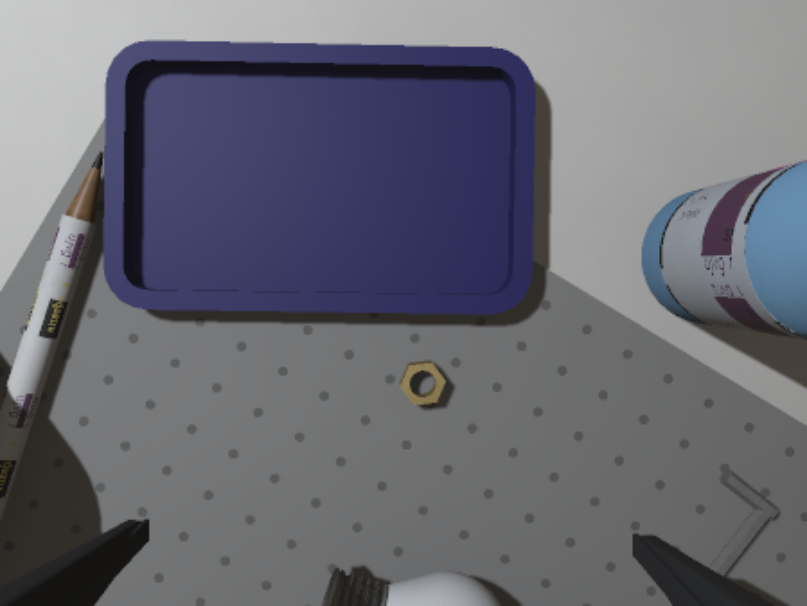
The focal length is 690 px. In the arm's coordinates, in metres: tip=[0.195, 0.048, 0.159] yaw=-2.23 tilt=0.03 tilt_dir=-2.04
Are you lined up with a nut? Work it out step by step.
Nut: at (432, 392)
Going straight down, the gripper lands at: (384, 438)
Gap right in the image ≈ 0.014 m
Gap up in the image ≈ 0.016 m
Image right, in the arm's axes = (cos(yaw), sin(yaw)) = (cos(-2.23), sin(-2.23)) = (-0.612, -0.790)
Image up, in the arm's axes = (-sin(yaw), cos(yaw)) = (0.790, -0.612)
Move = gap right · image right + gap up · image up = 0.014 · (-0.612, -0.790) + 0.016 · (0.790, -0.612) = (0.004, -0.021) m
Goal = tip + move = (0.195, 0.048) + (0.004, -0.021) = (0.199, 0.027) m
Distance to move = √(0.004² + (-0.021)²) = 0.021 m
Lined up (within 0.02 m)? 0.021 ≥ 0.02, so no
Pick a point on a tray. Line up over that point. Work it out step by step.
Tray: at (319, 177)
Going straight down, the gripper lands at: (384, 438)
Gap right in the image ≈ -0.024 m
Gap up in the image ≈ 0.085 m
Image right, in the arm's axes = (cos(yaw), sin(yaw)) = (cos(-2.23), sin(-2.23)) = (-0.612, -0.790)
Image up, in the arm's axes = (-sin(yaw), cos(yaw)) = (0.790, -0.612)
Move = gap right · image right + gap up · image up = -0.024 · (-0.612, -0.790) + 0.085 · (0.790, -0.612) = (0.082, -0.033) m
Goal = tip + move = (0.195, 0.048) + (0.082, -0.033) = (0.277, 0.015) m
Distance to move = √(0.082² + (-0.033)²) = 0.088 m
Lined up to begin with (within 0.02 m)? 0.088 ≥ 0.02, so no
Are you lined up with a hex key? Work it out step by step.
Hex key: at (743, 533)
Going straight down, the gripper lands at: (384, 438)
Gap right in the image ≈ 0.118 m
Gap up in the image ≈ -0.028 m
Image right, in the arm's axes = (cos(yaw), sin(yaw)) = (cos(-2.23), sin(-2.23)) = (-0.612, -0.790)
Image up, in the arm's axes = (-sin(yaw), cos(yaw)) = (0.790, -0.612)
Move = gap right · image right + gap up · image up = 0.118 · (-0.612, -0.790) + (-0.028) · (0.790, -0.612) = (-0.094, -0.076) m
Goal = tip + move = (0.195, 0.048) + (-0.094, -0.076) = (0.101, -0.028) m
Distance to move = √((-0.094)² + (-0.076)²) = 0.121 m
Lined up (within 0.02 m)? 0.121 ≥ 0.02, so no
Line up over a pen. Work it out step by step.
Pen: at (26, 383)
Going straight down, the gripper lands at: (384, 438)
Gap right in the image ≈ -0.113 m
Gap up in the image ≈ 0.016 m
Image right, in the arm's axes = (cos(yaw), sin(yaw)) = (cos(-2.23), sin(-2.23)) = (-0.612, -0.790)
Image up, in the arm's axes = (-sin(yaw), cos(yaw)) = (0.790, -0.612)
Move = gap right · image right + gap up · image up = -0.113 · (-0.612, -0.790) + 0.016 · (0.790, -0.612) = (0.082, 0.079) m
Goal = tip + move = (0.195, 0.048) + (0.082, 0.079) = (0.277, 0.127) m
Distance to move = √(0.082² + 0.079²) = 0.114 m
Lined up to begin with (within 0.02 m)? 0.114 ≥ 0.02, so no
